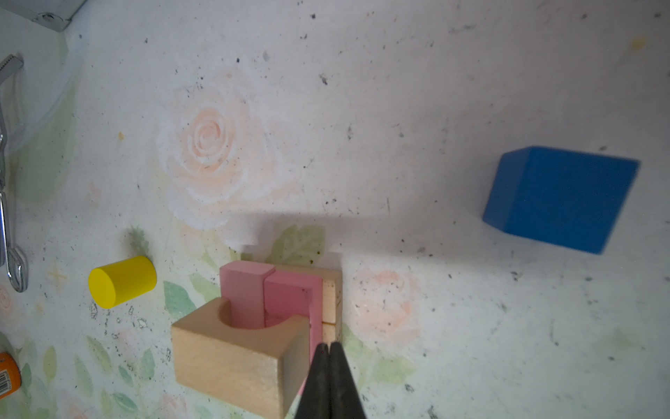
Which of the spot at pixel (163,349) and the blue block seen at (560,197) is the camera farther from? Answer: The spot at pixel (163,349)
How much is the distance from the spot at pixel (102,352) to the blue block seen at (560,197)? Answer: About 37.6 cm
Compute the depth of the spot at pixel (160,65) in camera coordinates. Answer: About 16.2 cm
In this picture, how far from the camera is the spot at pixel (416,210)? Answer: About 12.3 cm
